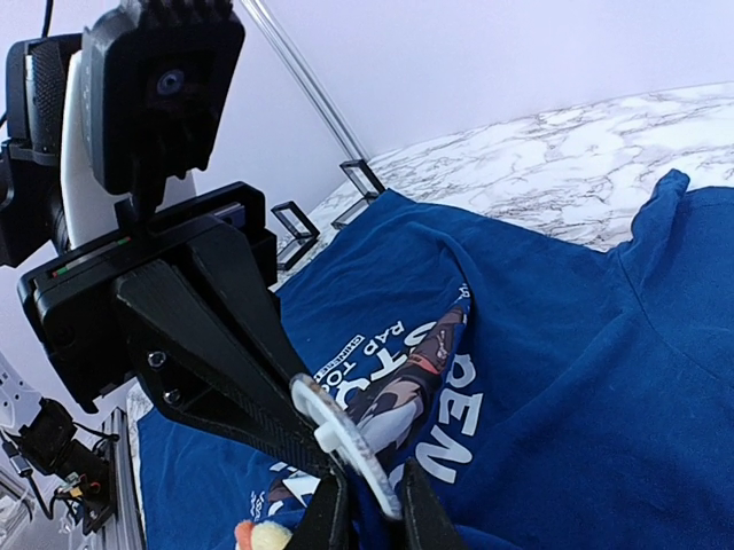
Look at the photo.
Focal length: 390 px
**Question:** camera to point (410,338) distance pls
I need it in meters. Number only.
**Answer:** 0.285

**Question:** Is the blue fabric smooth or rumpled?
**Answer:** Rumpled, with folds

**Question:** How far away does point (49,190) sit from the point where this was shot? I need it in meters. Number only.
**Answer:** 0.155

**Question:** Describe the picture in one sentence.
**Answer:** A black robot gripper reaches over a rumpled blue printed garment spread on a white marble-patterned surface, with another robot arm partly visible at the lower left.

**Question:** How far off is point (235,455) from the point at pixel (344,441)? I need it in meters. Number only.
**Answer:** 0.249

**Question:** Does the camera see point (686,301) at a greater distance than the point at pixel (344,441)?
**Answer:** yes

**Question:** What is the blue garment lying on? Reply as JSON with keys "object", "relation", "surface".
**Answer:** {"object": "blue garment", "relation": "on", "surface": "white marble-patterned surface"}

